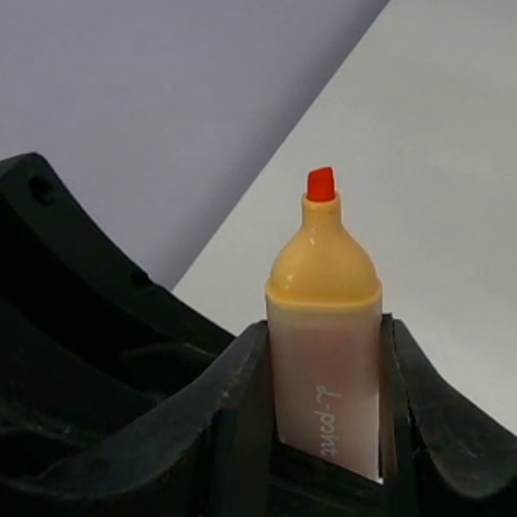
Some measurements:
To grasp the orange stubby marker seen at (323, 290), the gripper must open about 2.3cm.
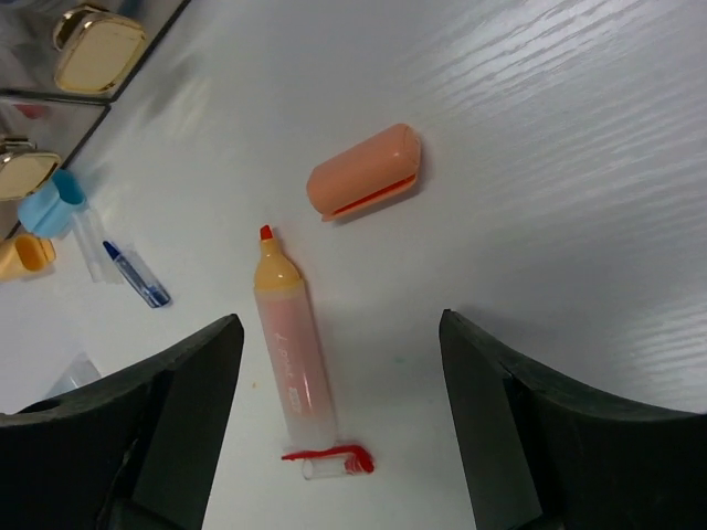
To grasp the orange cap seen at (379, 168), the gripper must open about 2.1cm.
